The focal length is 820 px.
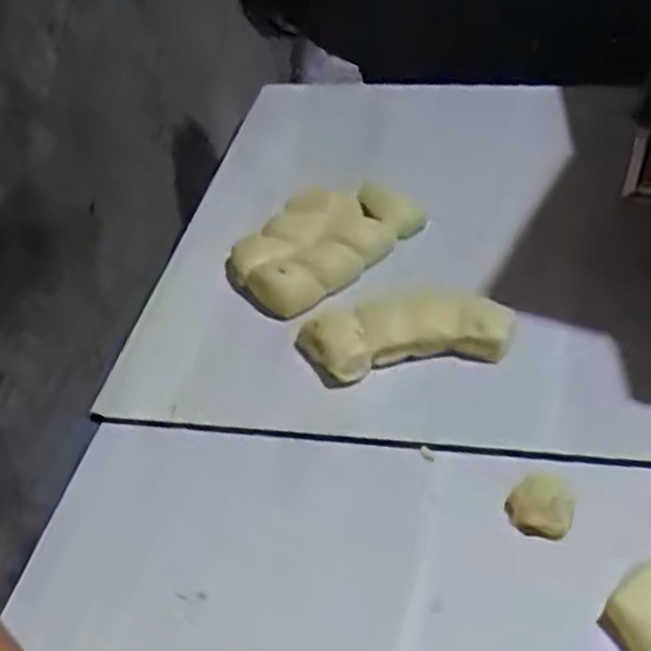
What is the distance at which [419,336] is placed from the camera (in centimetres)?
51.7

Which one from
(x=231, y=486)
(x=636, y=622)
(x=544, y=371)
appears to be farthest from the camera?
(x=231, y=486)

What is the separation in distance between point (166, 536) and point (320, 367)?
201 millimetres

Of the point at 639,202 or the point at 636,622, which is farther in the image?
the point at 639,202

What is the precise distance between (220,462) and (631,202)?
0.33 meters

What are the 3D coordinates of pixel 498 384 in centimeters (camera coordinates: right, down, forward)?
(10.5, 3.6, 50.2)

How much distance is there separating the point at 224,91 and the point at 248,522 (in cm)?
35.0

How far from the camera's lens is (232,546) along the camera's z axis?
23.73 inches

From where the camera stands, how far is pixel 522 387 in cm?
49.7

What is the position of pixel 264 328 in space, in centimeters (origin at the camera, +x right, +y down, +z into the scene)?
(-4.1, 0.2, 56.2)

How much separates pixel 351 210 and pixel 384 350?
6.32 inches

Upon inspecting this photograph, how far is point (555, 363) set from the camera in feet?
1.64

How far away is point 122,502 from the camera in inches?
24.26

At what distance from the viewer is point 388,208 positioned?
0.64 metres

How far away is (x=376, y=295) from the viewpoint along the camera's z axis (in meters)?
0.54

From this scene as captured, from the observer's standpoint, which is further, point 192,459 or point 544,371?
point 192,459

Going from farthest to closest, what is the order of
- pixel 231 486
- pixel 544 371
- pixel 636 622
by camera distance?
pixel 231 486 → pixel 544 371 → pixel 636 622

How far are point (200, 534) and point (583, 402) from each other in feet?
0.97

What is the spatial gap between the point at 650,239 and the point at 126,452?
0.40 metres

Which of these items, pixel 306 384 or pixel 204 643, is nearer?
pixel 306 384

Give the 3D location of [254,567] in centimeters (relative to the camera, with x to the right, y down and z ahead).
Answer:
(-5.3, 17.9, 60.2)

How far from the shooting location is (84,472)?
0.62m

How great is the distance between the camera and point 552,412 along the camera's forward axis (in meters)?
0.48
